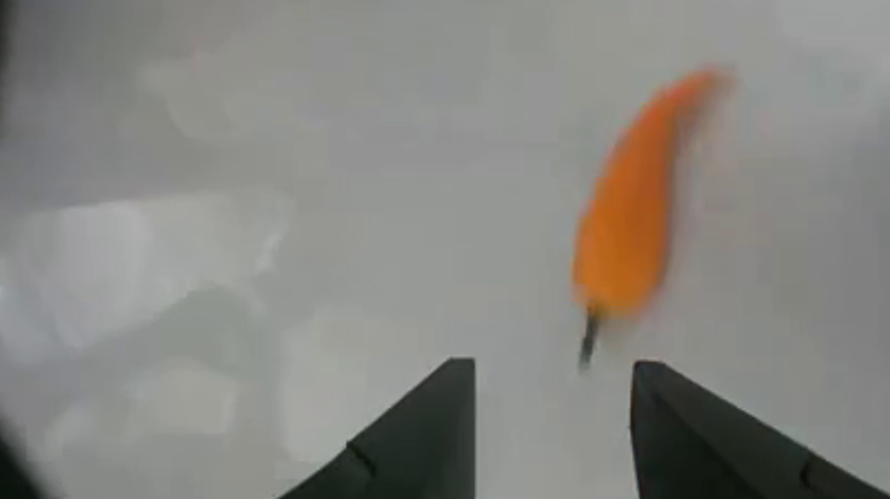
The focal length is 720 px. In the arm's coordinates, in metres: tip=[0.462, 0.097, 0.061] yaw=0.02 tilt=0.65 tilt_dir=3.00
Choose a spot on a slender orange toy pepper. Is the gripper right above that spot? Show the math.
Slender orange toy pepper: at (624, 233)
Where the gripper would land: (703, 297)
Offset right in the image ≈ -0.014 m
Offset up in the image ≈ 0.013 m
Image right, in the arm's axes = (cos(yaw), sin(yaw)) = (cos(0.02), sin(0.02)) = (1.000, 0.020)
Image up, in the arm's axes = (-sin(yaw), cos(yaw)) = (-0.020, 1.000)
Move = offset right · image right + offset up · image up = -0.014 · (1.000, 0.020) + 0.013 · (-0.020, 1.000) = (-0.014, 0.013) m
Target = tip + move = (0.462, 0.097) + (-0.014, 0.013) = (0.448, 0.110) m
Distance to move = √((-0.014)² + 0.013²) = 0.019 m
Lined up (within 0.02 m)? 0.019 < 0.02, so yes
